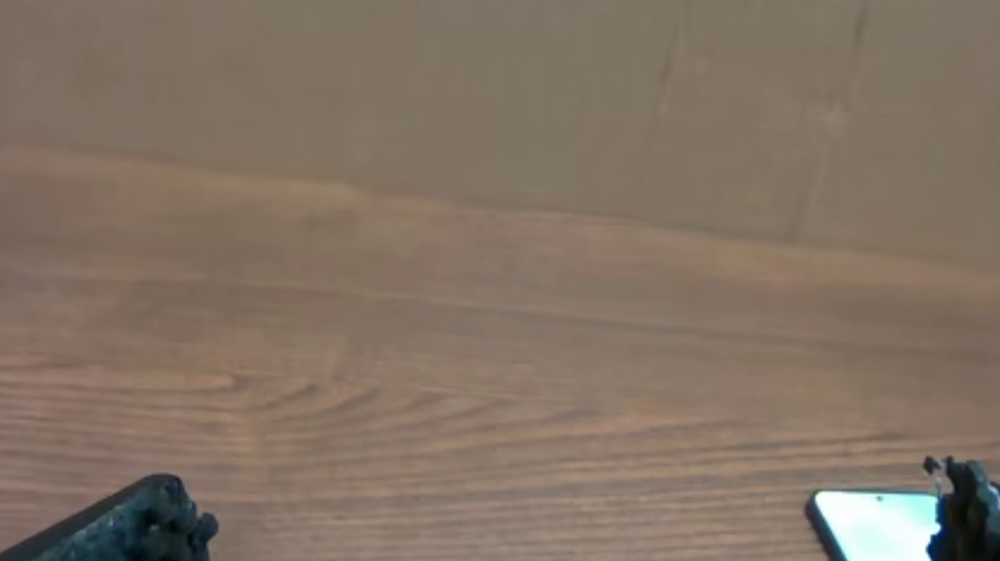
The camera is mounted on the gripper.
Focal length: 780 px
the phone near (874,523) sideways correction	right by 14.3 centimetres
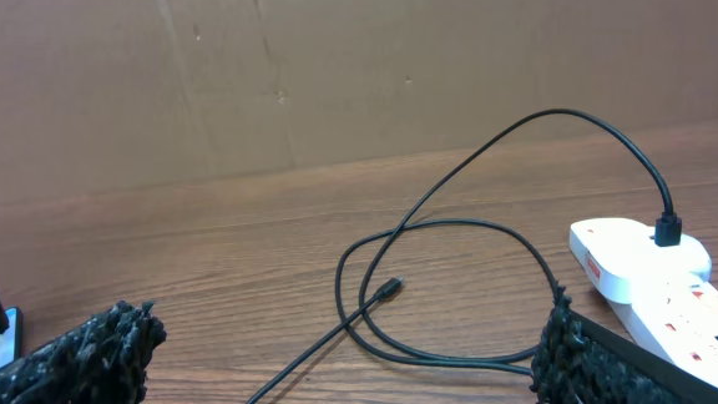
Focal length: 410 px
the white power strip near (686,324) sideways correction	right by 21.4 centimetres
